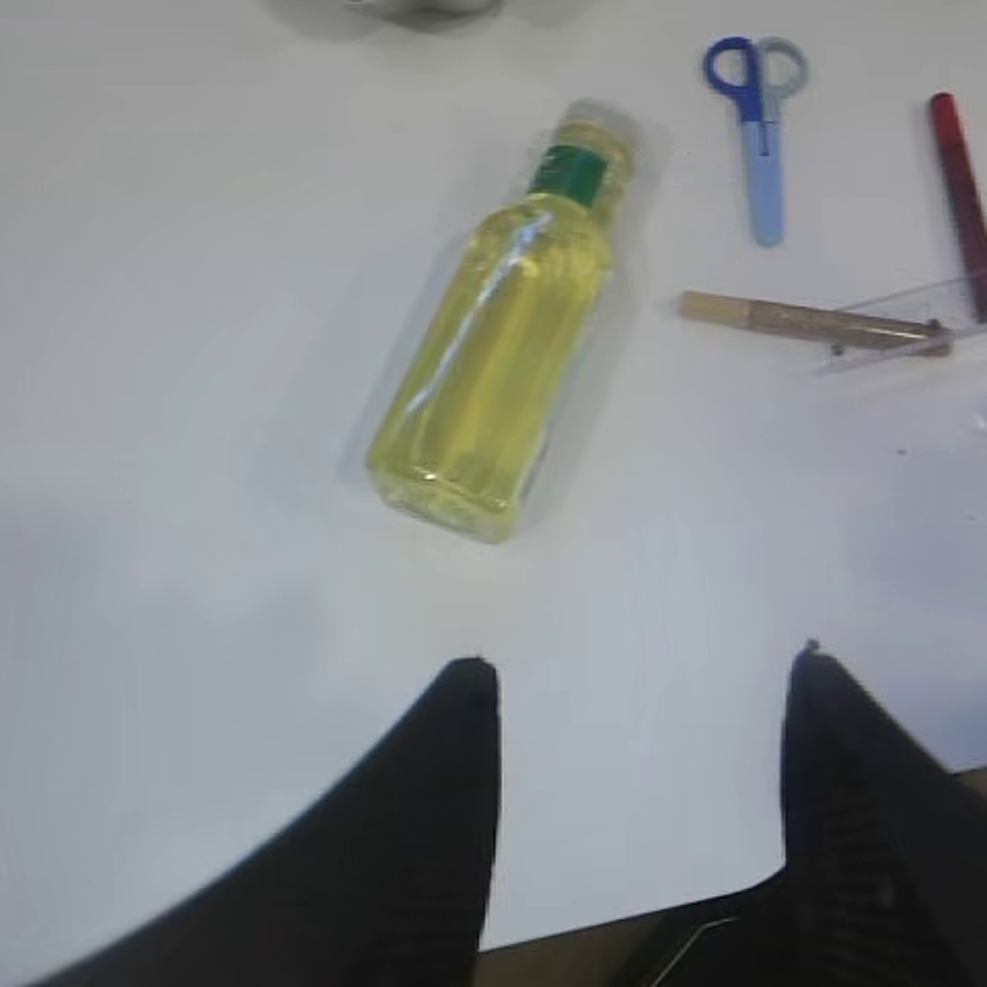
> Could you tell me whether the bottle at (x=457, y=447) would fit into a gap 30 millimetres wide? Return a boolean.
False
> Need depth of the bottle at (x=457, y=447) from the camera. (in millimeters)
383
